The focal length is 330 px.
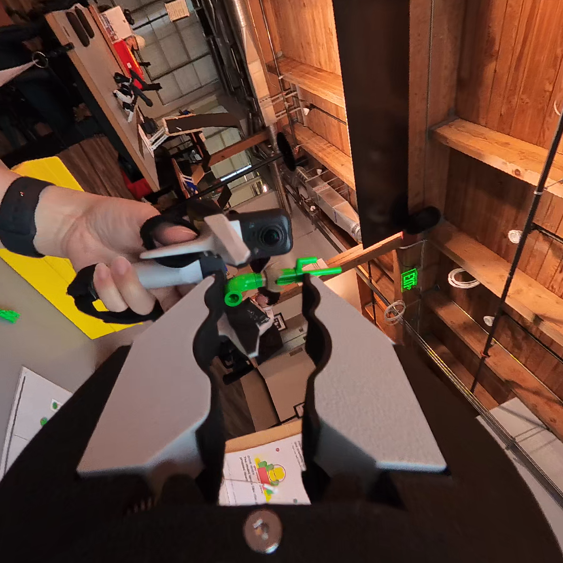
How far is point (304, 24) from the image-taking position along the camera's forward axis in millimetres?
5109

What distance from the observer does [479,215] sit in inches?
140.47

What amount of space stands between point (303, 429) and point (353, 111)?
3.353m

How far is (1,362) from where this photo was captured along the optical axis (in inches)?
15.28

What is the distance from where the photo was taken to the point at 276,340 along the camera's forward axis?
337.1 centimetres

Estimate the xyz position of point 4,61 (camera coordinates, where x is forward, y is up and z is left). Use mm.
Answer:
(1573, 1033, 1323)

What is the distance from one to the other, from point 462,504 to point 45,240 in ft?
1.076

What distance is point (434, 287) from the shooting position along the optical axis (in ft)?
16.235

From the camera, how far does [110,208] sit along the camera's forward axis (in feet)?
0.883

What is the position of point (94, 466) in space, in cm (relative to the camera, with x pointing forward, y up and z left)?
(5.9, -3.6, 3.6)

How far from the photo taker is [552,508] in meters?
3.434

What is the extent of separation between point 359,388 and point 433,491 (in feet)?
0.083

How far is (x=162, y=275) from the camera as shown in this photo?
0.249m

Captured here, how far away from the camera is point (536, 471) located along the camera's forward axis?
3.649 meters

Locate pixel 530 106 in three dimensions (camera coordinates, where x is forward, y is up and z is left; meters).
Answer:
(2.619, 1.281, -1.843)
